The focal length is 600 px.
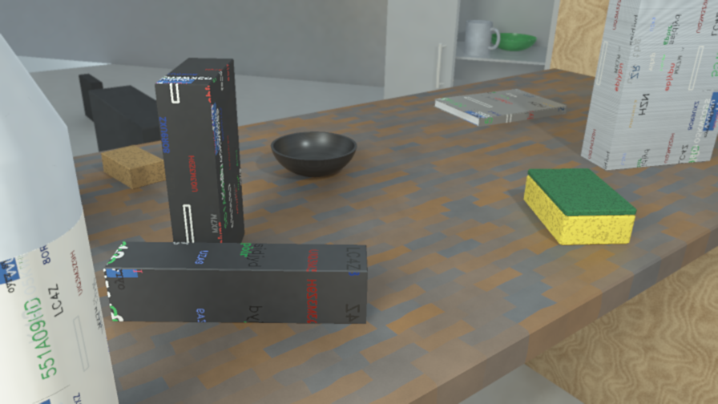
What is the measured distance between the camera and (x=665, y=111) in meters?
0.723

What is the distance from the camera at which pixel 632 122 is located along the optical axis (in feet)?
2.348

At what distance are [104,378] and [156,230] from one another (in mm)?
302

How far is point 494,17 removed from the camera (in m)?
2.221

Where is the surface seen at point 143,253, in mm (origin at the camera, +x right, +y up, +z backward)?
(-156, -37, -436)

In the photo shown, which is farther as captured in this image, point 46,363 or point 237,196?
point 237,196

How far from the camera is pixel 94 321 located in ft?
0.877

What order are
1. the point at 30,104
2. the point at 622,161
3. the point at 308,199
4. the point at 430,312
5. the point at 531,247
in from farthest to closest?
the point at 622,161
the point at 308,199
the point at 531,247
the point at 430,312
the point at 30,104

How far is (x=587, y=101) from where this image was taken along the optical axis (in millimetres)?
1035

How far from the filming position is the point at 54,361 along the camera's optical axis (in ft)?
0.810

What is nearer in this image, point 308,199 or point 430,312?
point 430,312

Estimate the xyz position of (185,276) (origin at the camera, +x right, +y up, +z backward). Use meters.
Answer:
(-0.121, -0.052, -0.421)

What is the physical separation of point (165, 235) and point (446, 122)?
489mm

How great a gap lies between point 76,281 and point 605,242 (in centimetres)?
46.2

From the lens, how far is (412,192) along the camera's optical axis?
0.661m

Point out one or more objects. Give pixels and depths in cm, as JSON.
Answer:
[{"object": "sponge", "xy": [578, 207], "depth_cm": 54.8}, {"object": "bowl", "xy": [313, 150], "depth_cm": 74.3}, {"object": "box", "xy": [133, 167], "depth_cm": 64.6}]

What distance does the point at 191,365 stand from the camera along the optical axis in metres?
0.395

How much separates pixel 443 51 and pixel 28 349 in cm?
178.5
